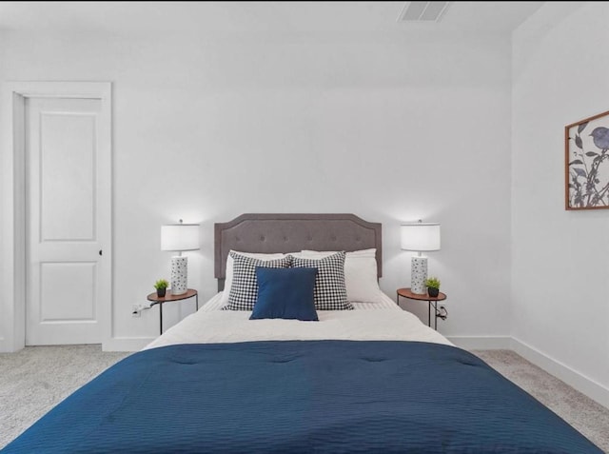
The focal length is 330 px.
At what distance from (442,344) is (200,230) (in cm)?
210

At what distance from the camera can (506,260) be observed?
9.55 ft

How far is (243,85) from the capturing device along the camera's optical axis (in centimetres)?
285

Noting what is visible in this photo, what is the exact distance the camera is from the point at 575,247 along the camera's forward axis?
225 cm

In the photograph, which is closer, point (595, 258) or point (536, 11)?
point (536, 11)

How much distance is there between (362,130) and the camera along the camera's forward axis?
287 cm

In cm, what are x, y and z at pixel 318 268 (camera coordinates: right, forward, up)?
(9, 220, -28)

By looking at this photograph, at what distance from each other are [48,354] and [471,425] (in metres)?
3.21

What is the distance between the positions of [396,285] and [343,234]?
656mm

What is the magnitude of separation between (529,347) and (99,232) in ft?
12.3

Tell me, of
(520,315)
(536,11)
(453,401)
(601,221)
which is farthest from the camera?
(520,315)

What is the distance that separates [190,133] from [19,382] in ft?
7.17

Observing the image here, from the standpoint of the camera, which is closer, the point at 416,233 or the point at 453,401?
the point at 453,401

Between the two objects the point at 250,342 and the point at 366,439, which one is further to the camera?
the point at 250,342

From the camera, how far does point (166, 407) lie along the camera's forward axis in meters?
0.97

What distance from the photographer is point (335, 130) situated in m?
2.86

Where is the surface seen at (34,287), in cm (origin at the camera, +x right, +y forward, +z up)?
(-237, 292, -54)

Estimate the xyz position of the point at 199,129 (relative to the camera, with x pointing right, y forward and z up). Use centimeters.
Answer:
(-90, 285, 83)

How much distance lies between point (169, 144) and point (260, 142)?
0.77 metres

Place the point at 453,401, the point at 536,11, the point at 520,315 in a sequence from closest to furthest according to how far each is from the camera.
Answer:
1. the point at 453,401
2. the point at 536,11
3. the point at 520,315

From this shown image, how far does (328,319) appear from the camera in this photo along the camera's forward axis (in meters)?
1.95

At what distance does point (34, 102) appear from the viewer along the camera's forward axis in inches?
115

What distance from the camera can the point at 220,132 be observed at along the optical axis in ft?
9.35
